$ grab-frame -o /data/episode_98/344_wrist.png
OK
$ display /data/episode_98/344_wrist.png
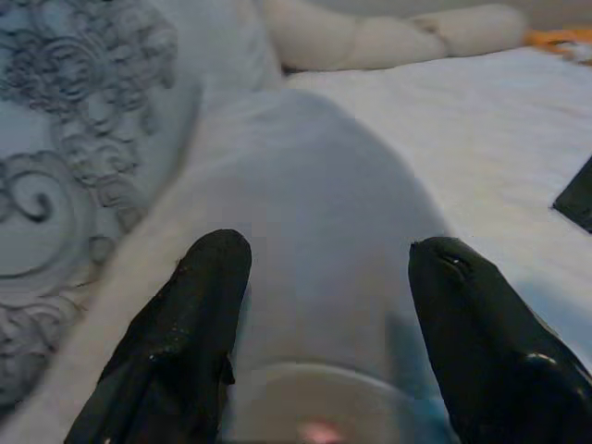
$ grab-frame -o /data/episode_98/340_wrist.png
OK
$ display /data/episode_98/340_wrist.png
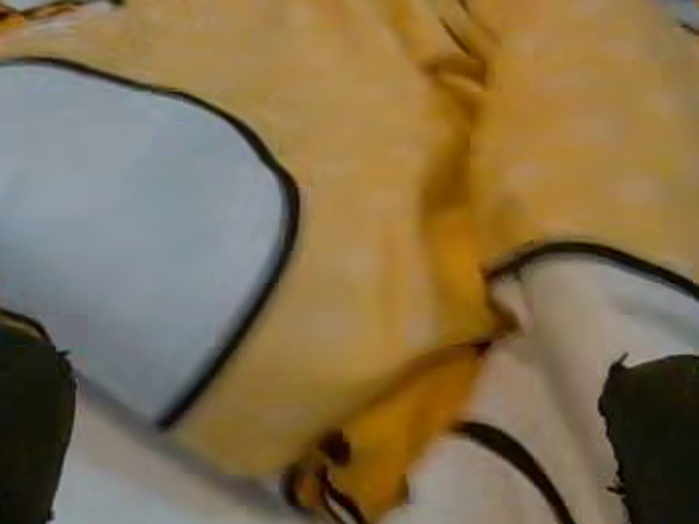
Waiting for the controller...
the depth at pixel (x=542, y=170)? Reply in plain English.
The distance between the lens and pixel (x=542, y=170) is 0.233 m.
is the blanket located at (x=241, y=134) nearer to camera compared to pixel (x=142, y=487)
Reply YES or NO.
NO
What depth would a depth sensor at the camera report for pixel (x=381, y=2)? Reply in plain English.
The depth of pixel (x=381, y=2) is 0.343 m.
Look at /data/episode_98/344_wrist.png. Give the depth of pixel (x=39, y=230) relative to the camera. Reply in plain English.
The picture puts pixel (x=39, y=230) at a depth of 0.158 m.
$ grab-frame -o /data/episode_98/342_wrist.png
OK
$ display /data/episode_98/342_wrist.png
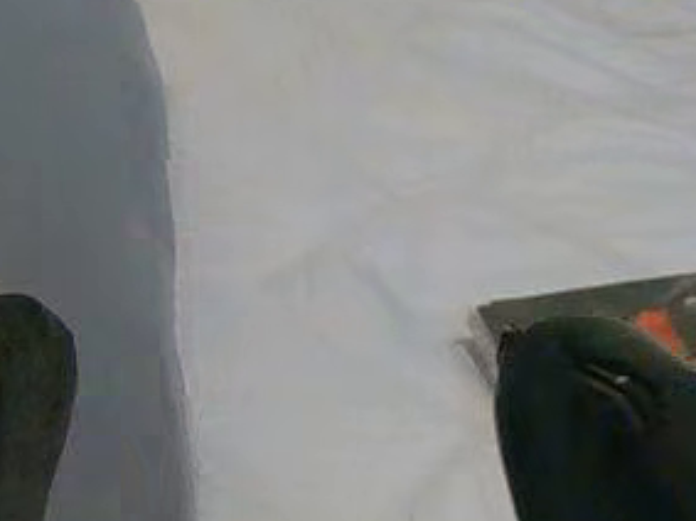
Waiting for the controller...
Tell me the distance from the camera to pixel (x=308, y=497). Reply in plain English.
In camera coordinates, pixel (x=308, y=497) has a depth of 0.284 m.
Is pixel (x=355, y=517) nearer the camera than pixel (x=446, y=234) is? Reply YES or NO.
YES
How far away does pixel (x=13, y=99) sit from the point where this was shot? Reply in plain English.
Seen from the camera, pixel (x=13, y=99) lies at a depth of 0.172 m.
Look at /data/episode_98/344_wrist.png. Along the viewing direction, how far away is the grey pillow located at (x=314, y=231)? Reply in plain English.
The range from the camera to the grey pillow located at (x=314, y=231) is 0.145 m.
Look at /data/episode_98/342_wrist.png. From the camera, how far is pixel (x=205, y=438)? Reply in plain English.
Pixel (x=205, y=438) lies at roughly 0.294 m from the camera.
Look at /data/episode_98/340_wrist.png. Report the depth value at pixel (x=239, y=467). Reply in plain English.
The estimated depth of pixel (x=239, y=467) from the camera is 0.238 m.
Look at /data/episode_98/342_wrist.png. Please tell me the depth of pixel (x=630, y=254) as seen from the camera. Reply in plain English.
Measured from the camera, pixel (x=630, y=254) is 0.399 m away.
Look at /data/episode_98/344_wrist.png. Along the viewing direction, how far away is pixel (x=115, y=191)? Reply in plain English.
From the lens, pixel (x=115, y=191) is about 0.210 m away.
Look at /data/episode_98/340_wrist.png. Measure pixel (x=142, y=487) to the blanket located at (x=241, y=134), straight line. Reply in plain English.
The direct distance between pixel (x=142, y=487) and the blanket located at (x=241, y=134) works out to 0.122 m.
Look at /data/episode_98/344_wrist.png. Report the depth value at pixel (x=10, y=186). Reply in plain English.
The camera is separated from pixel (x=10, y=186) by 0.150 m.
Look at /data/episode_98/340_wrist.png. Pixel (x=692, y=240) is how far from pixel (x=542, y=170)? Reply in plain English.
The actual distance between pixel (x=542, y=170) and pixel (x=692, y=240) is close to 0.043 m.
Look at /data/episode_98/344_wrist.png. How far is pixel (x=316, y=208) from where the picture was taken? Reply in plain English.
Seen from the camera, pixel (x=316, y=208) lies at a depth of 0.159 m.
